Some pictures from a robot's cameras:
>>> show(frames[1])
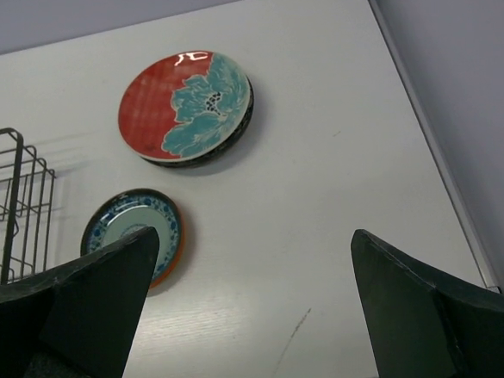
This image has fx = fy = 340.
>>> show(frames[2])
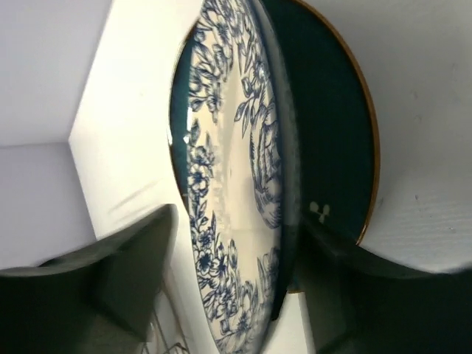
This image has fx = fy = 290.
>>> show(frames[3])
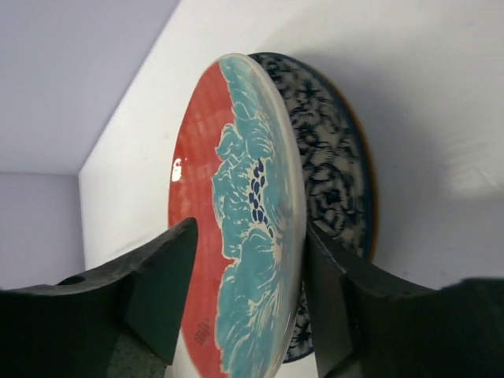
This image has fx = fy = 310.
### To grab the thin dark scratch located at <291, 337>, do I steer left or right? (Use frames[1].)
Right, that's it.

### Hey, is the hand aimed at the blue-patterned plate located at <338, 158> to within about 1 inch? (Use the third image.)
No.

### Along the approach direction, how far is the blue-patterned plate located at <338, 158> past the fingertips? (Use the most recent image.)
The blue-patterned plate located at <338, 158> is 1.2 inches ahead.

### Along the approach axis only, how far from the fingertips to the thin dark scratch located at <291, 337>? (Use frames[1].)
1.9 inches or so.

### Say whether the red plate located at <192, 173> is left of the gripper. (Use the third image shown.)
Yes.

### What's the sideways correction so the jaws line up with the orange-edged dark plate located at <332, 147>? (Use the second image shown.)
Probably 2.2 inches to the right.

